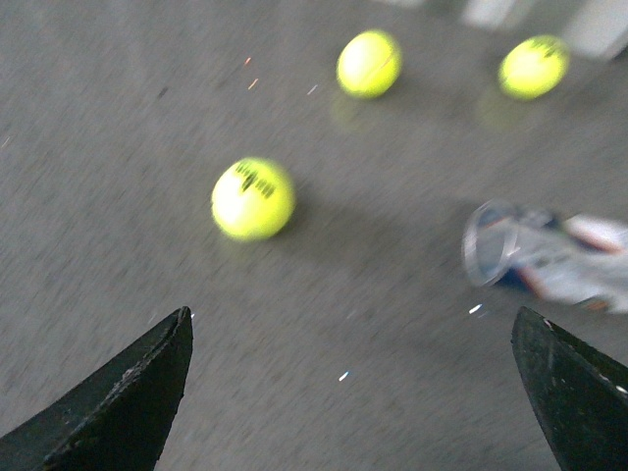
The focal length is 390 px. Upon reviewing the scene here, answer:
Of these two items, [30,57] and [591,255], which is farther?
[30,57]

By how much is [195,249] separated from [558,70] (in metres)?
0.48

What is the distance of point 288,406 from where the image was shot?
0.30 meters

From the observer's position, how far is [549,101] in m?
0.52

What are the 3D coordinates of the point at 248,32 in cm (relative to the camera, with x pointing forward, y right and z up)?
(50.0, -8.3, 26.8)

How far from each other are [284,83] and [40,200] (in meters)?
0.28

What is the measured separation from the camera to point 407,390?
0.32 meters

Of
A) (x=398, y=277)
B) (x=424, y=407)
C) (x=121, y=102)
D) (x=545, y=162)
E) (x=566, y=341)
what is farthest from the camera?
(x=545, y=162)

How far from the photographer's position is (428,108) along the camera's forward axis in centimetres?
48.2

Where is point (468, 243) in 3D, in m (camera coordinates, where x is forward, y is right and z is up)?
(0.393, 0.156, -0.002)

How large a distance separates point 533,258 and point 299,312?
8.06 inches

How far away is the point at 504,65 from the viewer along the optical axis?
508 millimetres

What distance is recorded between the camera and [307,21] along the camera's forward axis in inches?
20.76

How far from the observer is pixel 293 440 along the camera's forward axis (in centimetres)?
29.2

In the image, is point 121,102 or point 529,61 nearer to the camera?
point 121,102

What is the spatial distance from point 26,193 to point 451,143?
17.46 inches

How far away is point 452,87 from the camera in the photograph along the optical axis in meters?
0.51

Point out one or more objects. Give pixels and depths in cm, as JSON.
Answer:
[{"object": "can", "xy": [549, 256], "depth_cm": 32.8}]
